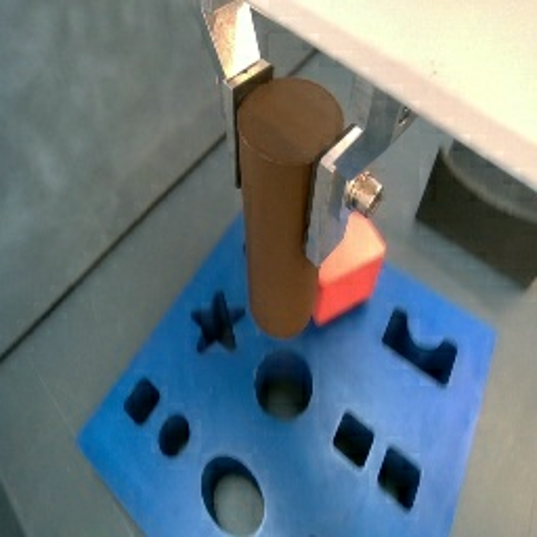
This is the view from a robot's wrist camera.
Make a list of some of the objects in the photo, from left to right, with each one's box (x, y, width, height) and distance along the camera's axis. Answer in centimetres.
- blue shape sorting board: [80, 218, 415, 319]; 23.8 cm
- red block: [313, 214, 73, 111]; 22.7 cm

